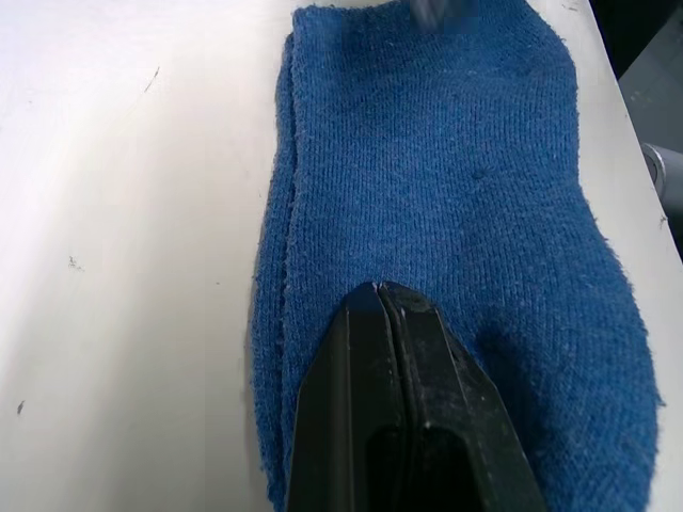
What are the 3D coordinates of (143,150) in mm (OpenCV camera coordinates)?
(-57, -30, 120)

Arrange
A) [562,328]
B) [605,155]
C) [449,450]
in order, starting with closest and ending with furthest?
[449,450] < [562,328] < [605,155]

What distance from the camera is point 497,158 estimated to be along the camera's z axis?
11.1 centimetres

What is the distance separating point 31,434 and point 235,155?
0.08 meters

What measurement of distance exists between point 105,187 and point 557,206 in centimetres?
11.8

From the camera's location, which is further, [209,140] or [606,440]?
[209,140]

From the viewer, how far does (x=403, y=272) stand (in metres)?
0.10

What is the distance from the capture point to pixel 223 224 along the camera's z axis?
108mm

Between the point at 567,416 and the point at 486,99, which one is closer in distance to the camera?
the point at 567,416

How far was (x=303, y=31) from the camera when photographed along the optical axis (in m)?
0.13

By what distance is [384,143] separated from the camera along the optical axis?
0.11 metres

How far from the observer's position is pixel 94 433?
0.09m

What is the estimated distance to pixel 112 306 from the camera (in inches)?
3.87

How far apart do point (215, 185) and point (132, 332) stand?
43 millimetres

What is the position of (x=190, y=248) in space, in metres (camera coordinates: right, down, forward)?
(-0.038, -0.002, 0.105)

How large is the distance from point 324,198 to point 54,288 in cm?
6.8

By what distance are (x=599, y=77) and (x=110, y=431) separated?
18.9cm

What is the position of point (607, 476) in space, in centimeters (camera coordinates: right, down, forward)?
(4.2, 3.5, 6.5)

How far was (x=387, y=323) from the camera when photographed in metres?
0.07

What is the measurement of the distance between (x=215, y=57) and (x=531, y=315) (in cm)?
12.5

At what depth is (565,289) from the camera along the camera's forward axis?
85 millimetres

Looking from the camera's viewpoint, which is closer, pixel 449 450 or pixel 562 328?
pixel 449 450

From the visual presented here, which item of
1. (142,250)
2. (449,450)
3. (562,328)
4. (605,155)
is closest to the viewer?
(449,450)
